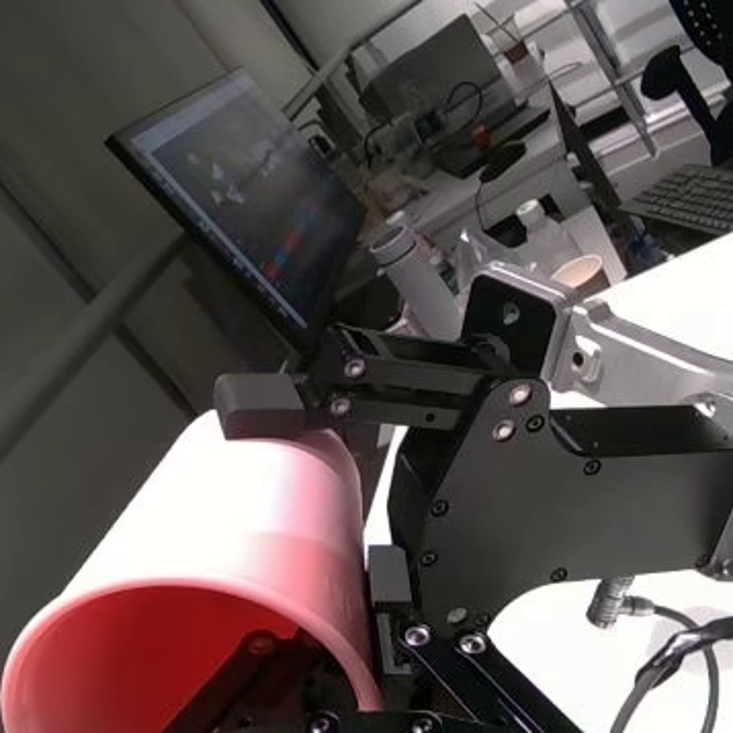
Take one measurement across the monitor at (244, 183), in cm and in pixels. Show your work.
True size ≈ 37.5 cm
Opposite edges: (170, 104), (337, 281)
Apparent size = √((337 - 170)² + (281 - 104)²) = 243 px
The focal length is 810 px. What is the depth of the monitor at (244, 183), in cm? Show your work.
Distance from the camera = focal length × true size / apparent size = 810 × 37.5 / 243 = 125.0 cm
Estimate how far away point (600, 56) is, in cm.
281.2
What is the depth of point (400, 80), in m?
2.170
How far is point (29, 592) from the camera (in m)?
1.025
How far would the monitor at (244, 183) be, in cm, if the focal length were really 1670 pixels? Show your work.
Distance from the camera = focal length × true size / apparent size = 1670 × 37.5 / 243 = 257.7 cm
